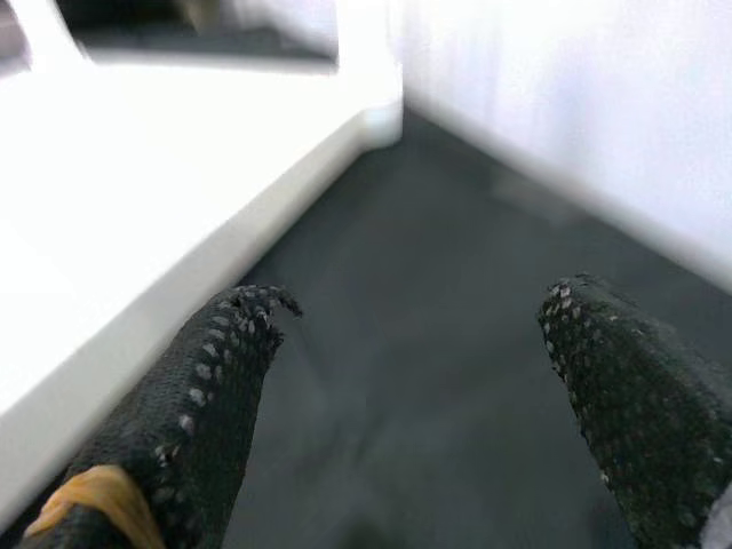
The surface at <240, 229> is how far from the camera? Close to 222 millimeters.
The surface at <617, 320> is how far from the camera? Close to 75 millimeters.
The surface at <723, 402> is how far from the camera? Close to 58 millimeters.
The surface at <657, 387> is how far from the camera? Close to 65 millimeters.
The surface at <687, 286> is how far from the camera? Close to 202 millimeters.
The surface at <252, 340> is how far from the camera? Close to 84 millimeters.
